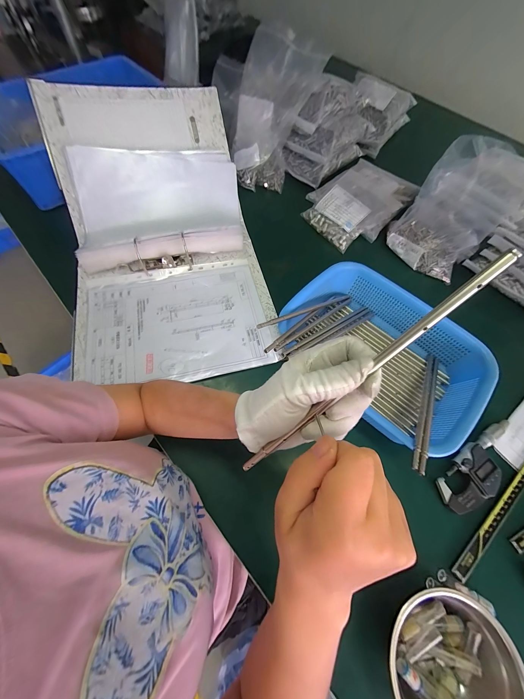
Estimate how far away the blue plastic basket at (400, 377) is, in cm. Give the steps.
Edge pixels: (294, 295), (479, 419)
True span ≈ 34.8 cm
Span in pixels = √((479 - 294)² + (419 - 295)²) = 223 px
Focal length ≈ 250 px
Depth = focal length · true span / span in pixels = 250 · 34.8 / 223 = 39.0 cm
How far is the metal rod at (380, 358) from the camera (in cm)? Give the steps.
Edge pixels: (242, 467), (517, 252)
True span ≈ 24.4 cm
Span in pixels = √((517 - 242)² + (467 - 252)²) = 349 px
Depth = focal length · true span / span in pixels = 250 · 24.4 / 349 = 17.5 cm
